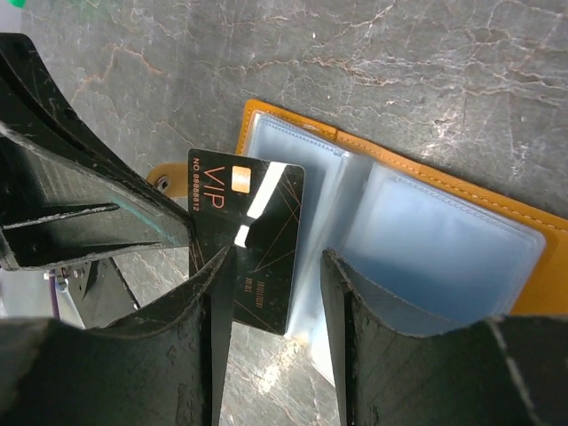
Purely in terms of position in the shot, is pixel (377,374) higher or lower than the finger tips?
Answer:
Lower.
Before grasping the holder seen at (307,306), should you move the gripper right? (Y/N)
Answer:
Y.
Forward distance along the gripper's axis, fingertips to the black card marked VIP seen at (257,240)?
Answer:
0.009 m.
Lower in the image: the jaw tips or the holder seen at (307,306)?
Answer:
The holder seen at (307,306).
